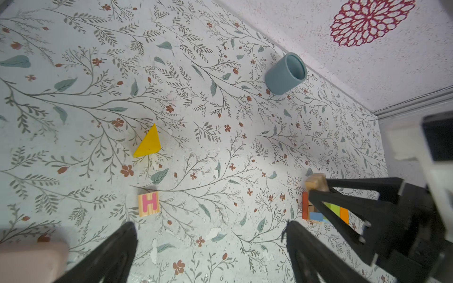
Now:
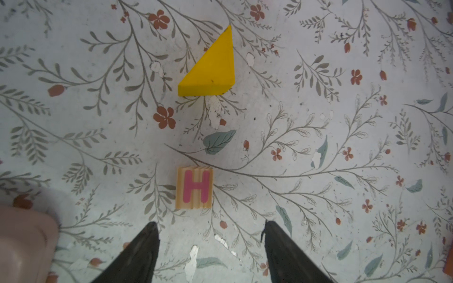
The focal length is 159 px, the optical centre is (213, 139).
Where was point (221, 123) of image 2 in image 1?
[159, 166]
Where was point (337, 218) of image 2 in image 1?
[234, 203]
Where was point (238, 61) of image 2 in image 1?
[163, 134]
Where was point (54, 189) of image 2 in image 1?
[63, 226]
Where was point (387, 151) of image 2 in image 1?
[253, 161]
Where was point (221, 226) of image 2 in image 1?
[168, 223]
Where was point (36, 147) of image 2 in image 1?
[51, 204]
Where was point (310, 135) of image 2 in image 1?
[210, 161]
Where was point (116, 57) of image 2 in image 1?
[96, 145]
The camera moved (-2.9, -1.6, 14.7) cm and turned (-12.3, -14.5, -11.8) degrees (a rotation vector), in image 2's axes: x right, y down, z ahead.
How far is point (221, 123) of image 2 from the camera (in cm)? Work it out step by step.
Same point in image 1: (159, 166)
Lens distortion: small
Without the rotation = (159, 166) rotated by (12.3, 14.5, 11.8) degrees = (201, 124)
Parallax in x = 201 - 221 = -20 px
Pixels from centre = 201 - 213 = -12 px
Depth = (focal length * move right - pixels from centre * move ahead) / parallax = (159 * (-2.9) - (-12) * 14.7) / (-20) = (-461.1 - (-176.4)) / (-20) = -284.7 / (-20) = 14.2 cm
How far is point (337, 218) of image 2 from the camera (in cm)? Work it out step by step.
Same point in image 1: (234, 203)
Lens distortion: small, but non-square pixels can throw off triangulation
Depth: about 17.2 cm
